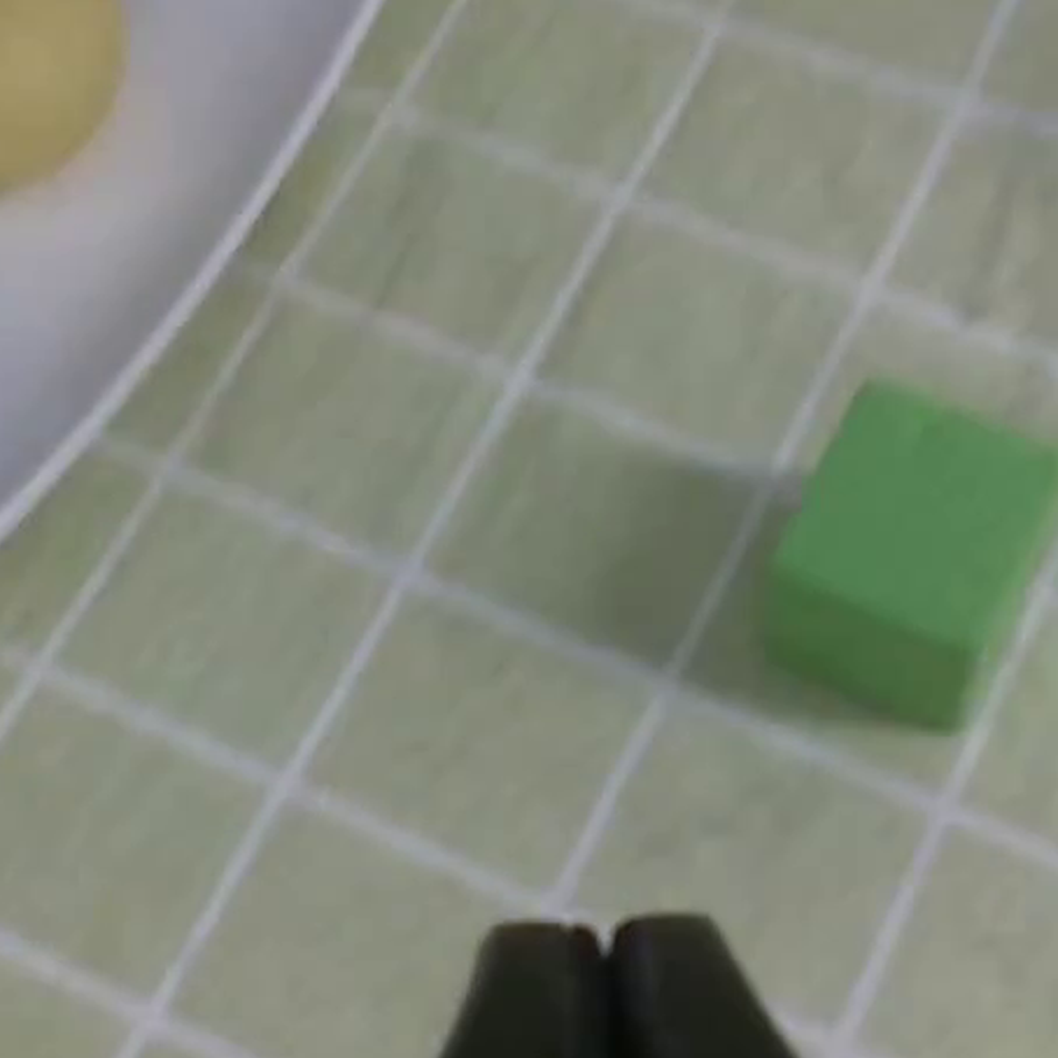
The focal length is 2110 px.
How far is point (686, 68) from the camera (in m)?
0.400
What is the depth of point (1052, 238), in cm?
37.7
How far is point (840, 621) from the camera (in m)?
0.321
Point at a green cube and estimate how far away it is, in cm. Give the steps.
Location: (926, 513)
Edge pixels: (850, 697), (963, 413)
Span in pixels = sqrt((963 - 850)**2 + (697 - 413)**2) = 306 px
True span ~ 4.9 cm
Distance = focal length * true span / span in pixels = 2110 * 4.9 / 306 = 33.8 cm
